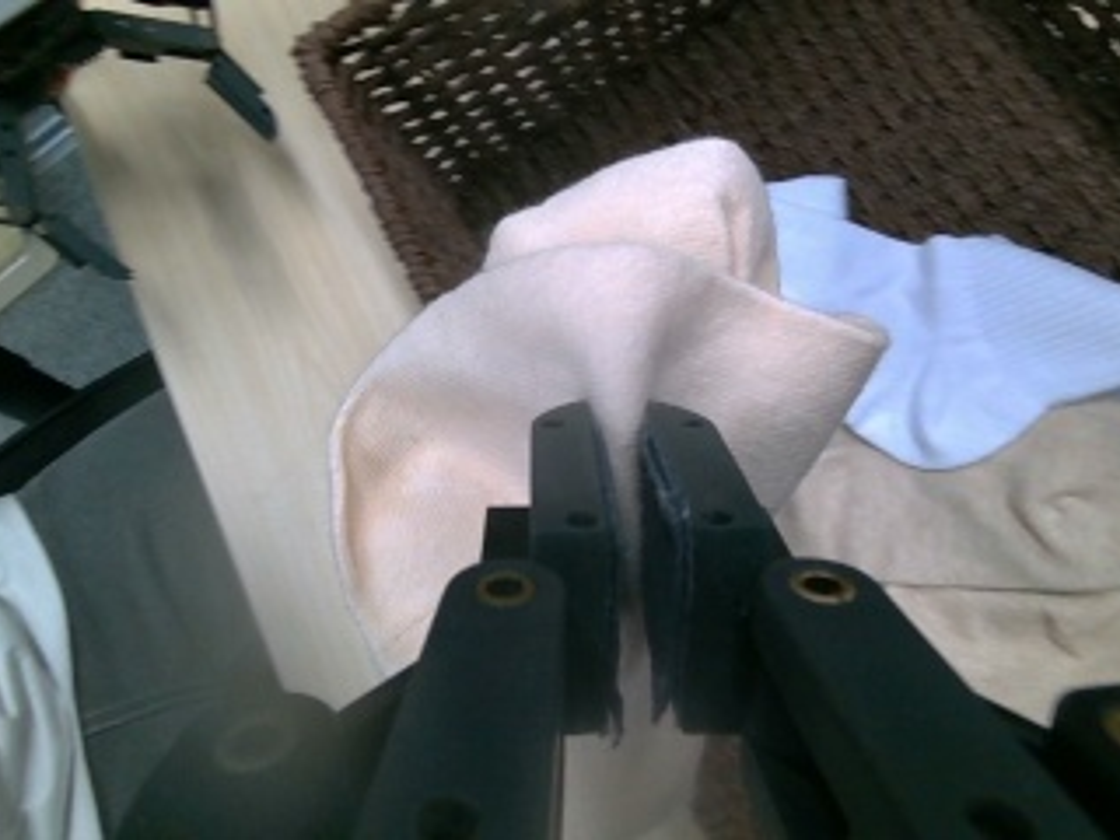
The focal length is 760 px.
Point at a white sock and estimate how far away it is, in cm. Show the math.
Location: (1034, 341)
Endpoints: (971, 459), (1042, 258)
Apparent size = √((1042 − 971)² + (459 − 258)²) = 213 px
True size ≈ 7.5 cm
Distance = focal length × true size ÷ apparent size = 760 × 7.5 ÷ 213 = 26.8 cm
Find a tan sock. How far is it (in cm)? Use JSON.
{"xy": [1016, 526], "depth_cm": 24.6}
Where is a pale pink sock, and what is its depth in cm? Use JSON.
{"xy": [596, 334], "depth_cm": 9.6}
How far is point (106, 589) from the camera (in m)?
0.447
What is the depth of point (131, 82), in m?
0.431
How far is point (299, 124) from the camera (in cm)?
39.4
